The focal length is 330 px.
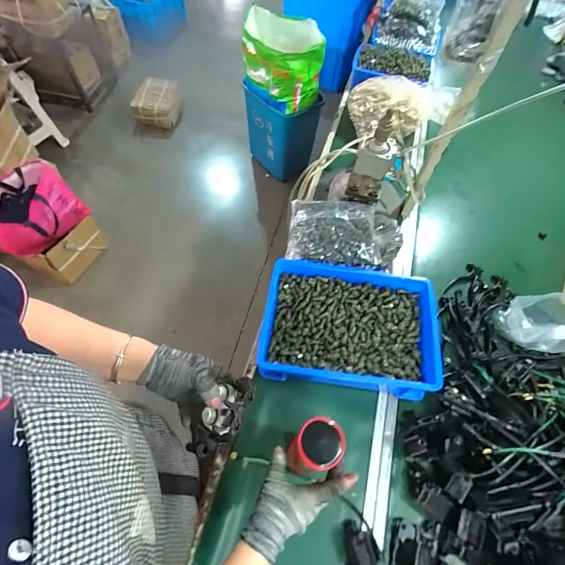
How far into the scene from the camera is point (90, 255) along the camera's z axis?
1.60 metres

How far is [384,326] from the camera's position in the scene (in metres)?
0.72

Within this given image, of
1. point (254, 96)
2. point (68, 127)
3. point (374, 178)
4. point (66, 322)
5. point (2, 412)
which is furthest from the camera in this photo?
point (68, 127)

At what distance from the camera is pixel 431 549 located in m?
0.55

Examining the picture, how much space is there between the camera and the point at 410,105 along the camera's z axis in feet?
3.49

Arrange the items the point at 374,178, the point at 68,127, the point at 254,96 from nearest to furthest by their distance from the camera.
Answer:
the point at 374,178
the point at 254,96
the point at 68,127

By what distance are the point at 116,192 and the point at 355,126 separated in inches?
57.43

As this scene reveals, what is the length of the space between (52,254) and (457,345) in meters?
1.60

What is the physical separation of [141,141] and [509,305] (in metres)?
2.29

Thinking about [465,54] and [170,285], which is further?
[170,285]

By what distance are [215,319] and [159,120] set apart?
1436mm

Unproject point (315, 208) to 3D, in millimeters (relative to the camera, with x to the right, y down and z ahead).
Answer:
(78, -176, 784)

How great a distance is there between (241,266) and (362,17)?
1.95m

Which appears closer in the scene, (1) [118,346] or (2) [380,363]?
(1) [118,346]

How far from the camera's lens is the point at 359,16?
228.0cm

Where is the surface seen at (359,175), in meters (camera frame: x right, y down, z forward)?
(0.195, -0.271, 0.833)

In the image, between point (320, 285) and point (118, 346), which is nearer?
point (118, 346)

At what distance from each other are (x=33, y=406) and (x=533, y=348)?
2.863ft

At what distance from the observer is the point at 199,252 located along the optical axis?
1885 millimetres

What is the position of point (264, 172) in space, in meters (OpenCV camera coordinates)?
(-0.108, -0.670, 2.014)

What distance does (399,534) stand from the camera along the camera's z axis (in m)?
0.56

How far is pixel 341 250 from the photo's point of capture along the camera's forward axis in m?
0.73

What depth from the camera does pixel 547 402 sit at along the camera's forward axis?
24.40 inches
